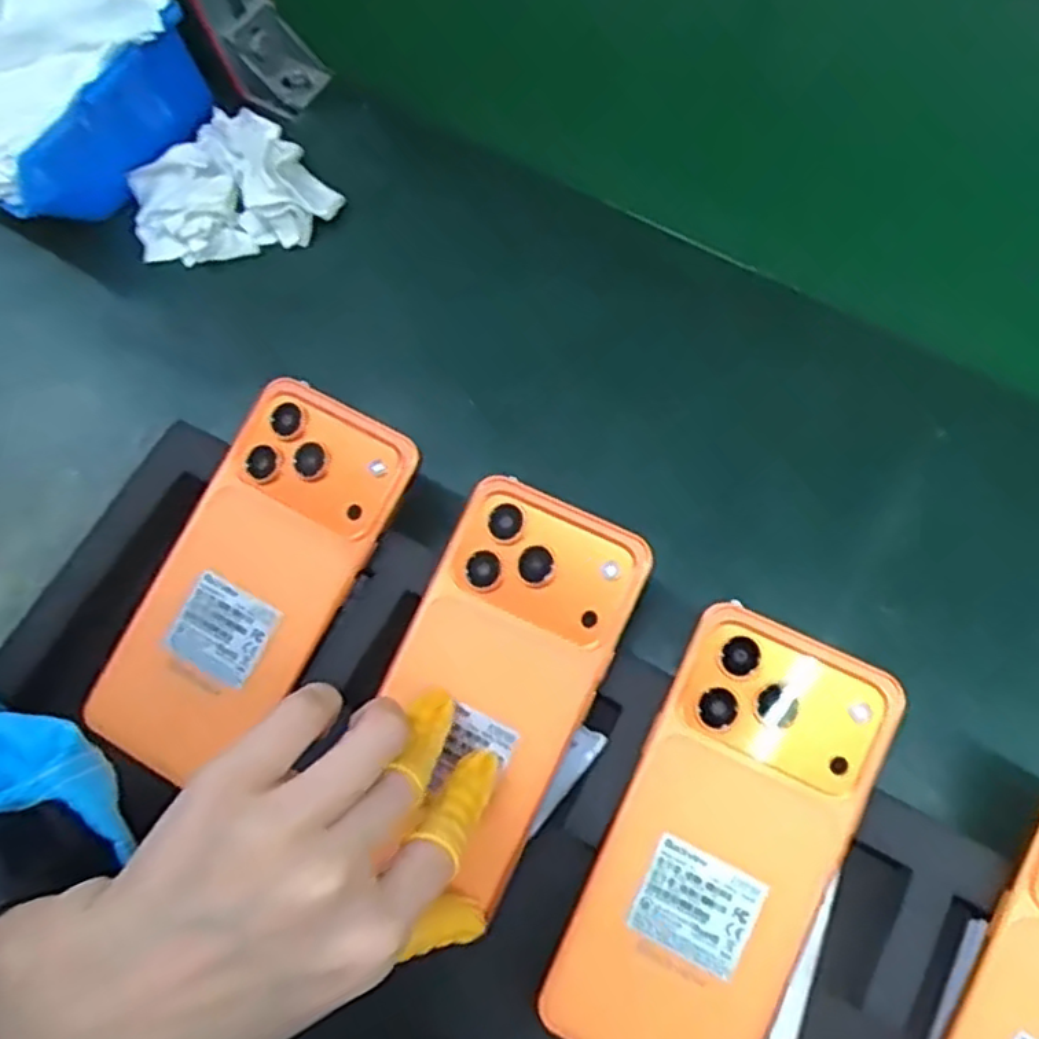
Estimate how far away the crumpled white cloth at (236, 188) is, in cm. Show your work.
Opposite edges: (132, 195), (343, 196)
Real span parallel to the image plane ≈ 11.4 cm
Apparent span = √((343 - 132)² + (196 - 195)²) = 211 px
Focal length ≈ 840 px
Depth = focal length · real span / apparent span = 840 · 11.4 / 211 = 45.4 cm
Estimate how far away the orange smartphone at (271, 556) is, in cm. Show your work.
Opposite edges: (352, 408), (147, 769)
Real span parallel to the image plane ≈ 16.8 cm
Apparent span = √((352 - 147)² + (769 - 408)²) = 415 px
Depth = focal length · real span / apparent span = 840 · 16.8 / 415 = 34.0 cm
